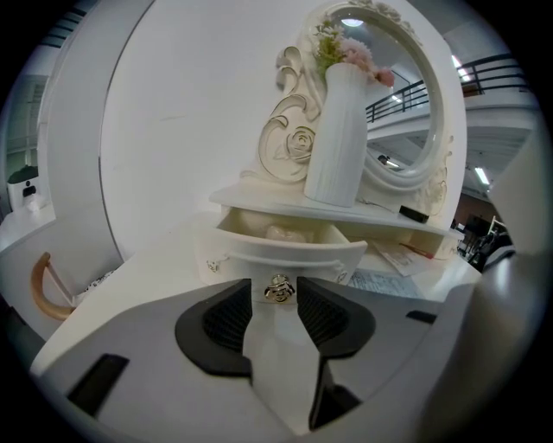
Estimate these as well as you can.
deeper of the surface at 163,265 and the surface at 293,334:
The surface at 163,265.
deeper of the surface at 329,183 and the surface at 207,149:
The surface at 207,149.
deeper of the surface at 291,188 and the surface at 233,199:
The surface at 291,188.
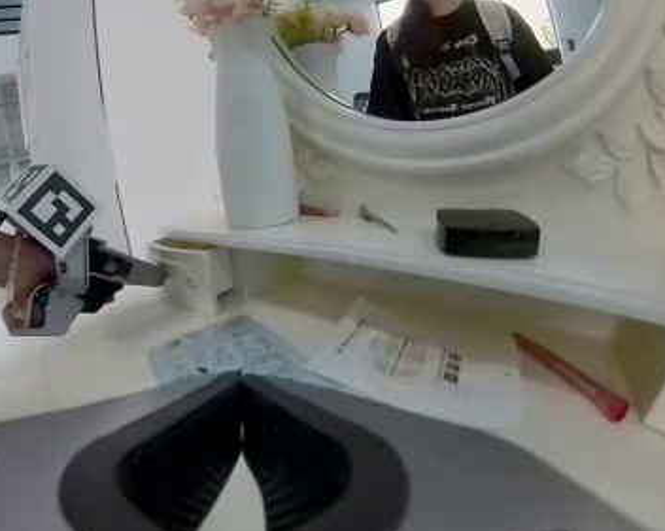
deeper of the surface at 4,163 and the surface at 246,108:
The surface at 4,163.
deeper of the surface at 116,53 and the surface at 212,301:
The surface at 116,53.
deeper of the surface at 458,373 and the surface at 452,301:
The surface at 452,301.
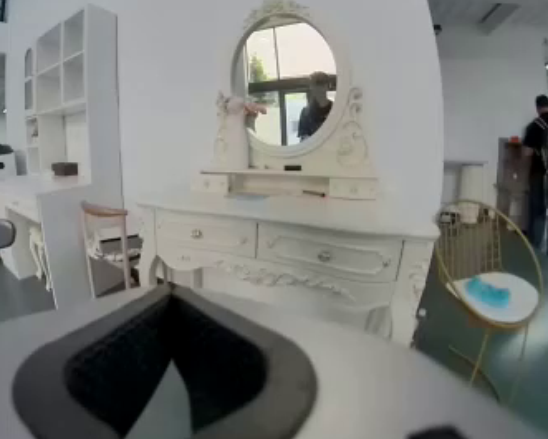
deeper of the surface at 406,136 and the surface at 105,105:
The surface at 105,105.
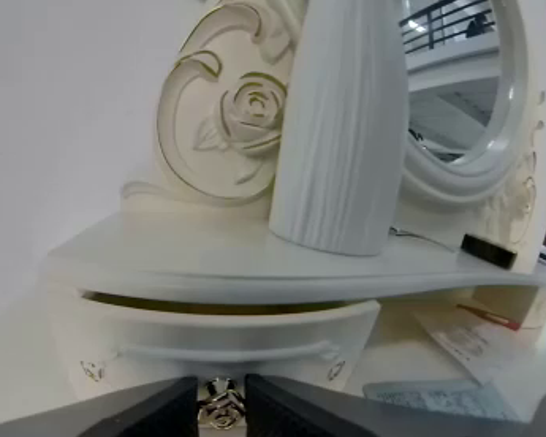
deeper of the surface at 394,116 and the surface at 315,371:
The surface at 394,116.
